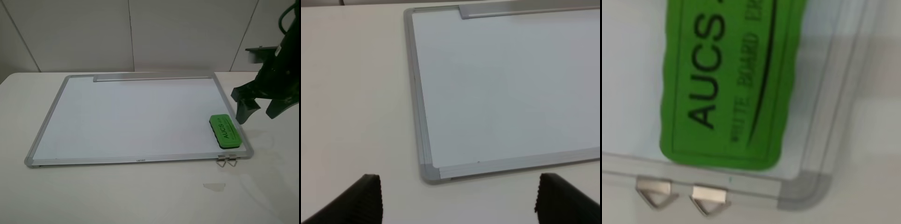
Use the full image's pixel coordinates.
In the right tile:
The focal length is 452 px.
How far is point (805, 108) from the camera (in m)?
0.242
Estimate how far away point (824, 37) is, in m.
0.229
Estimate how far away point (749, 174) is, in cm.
25.7
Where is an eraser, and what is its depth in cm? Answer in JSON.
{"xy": [725, 75], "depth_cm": 20.0}
